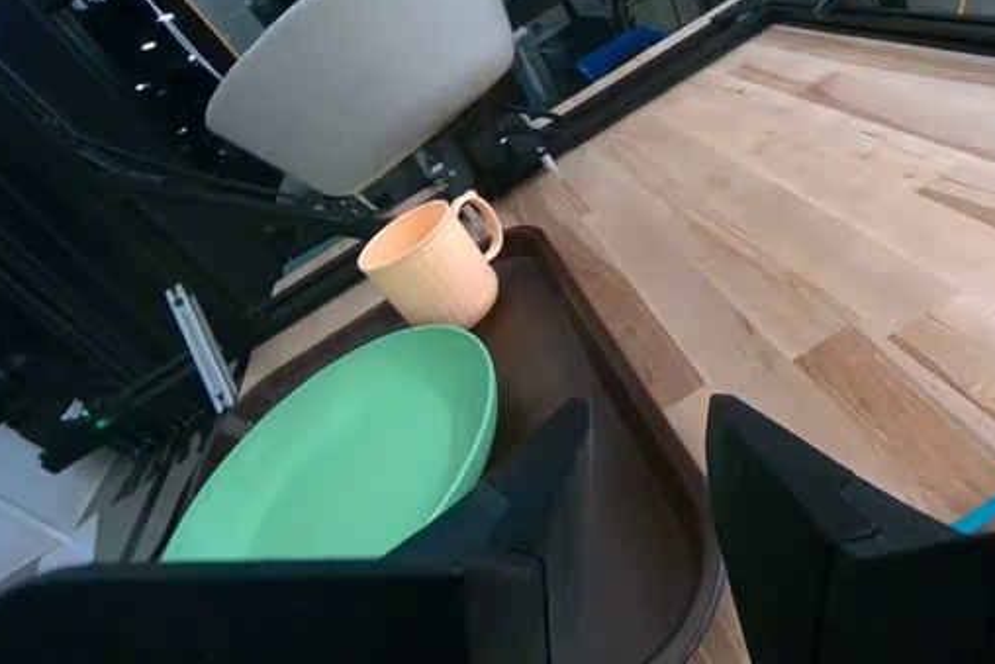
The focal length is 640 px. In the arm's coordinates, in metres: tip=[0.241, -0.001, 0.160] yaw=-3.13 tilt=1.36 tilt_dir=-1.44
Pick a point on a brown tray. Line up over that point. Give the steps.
Brown tray: at (633, 547)
Spot straight below the gripper: below the image
Offset right in the image ≈ -0.080 m
Offset up in the image ≈ 0.106 m
Image right, in the arm's axes = (cos(yaw), sin(yaw)) = (cos(-3.13), sin(-3.13)) = (-1.000, -0.012)
Image up, in the arm's axes = (-sin(yaw), cos(yaw)) = (0.012, -1.000)
Move = offset right × image right + offset up × image up = -0.080 × (-1.000, -0.012) + 0.106 × (0.012, -1.000) = (0.081, -0.105) m
Target = tip + move = (0.241, -0.001) + (0.081, -0.105) = (0.322, -0.106) m
Length of the move = √(0.081² + (-0.105)²) = 0.133 m
Lined up before moving (within 0.02 m)? 0.133 ≥ 0.02, so no
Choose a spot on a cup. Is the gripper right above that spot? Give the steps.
Cup: at (424, 261)
Spot straight below the gripper: below the image
Offset right in the image ≈ -0.196 m
Offset up in the image ≈ 0.339 m
Image right, in the arm's axes = (cos(yaw), sin(yaw)) = (cos(-3.13), sin(-3.13)) = (-1.000, -0.012)
Image up, in the arm's axes = (-sin(yaw), cos(yaw)) = (0.012, -1.000)
Move = offset right × image right + offset up × image up = -0.196 × (-1.000, -0.012) + 0.339 × (0.012, -1.000) = (0.200, -0.337) m
Target = tip + move = (0.241, -0.001) + (0.200, -0.337) = (0.441, -0.338) m
Length of the move = √(0.200² + (-0.337)²) = 0.392 m
Lined up (within 0.02 m)? 0.392 ≥ 0.02, so no
